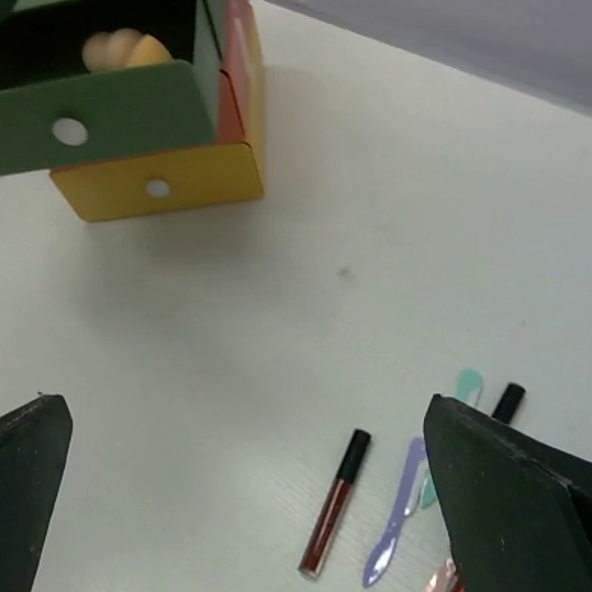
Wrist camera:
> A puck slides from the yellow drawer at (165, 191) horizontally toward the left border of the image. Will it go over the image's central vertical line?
no
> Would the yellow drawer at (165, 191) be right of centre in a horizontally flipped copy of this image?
yes
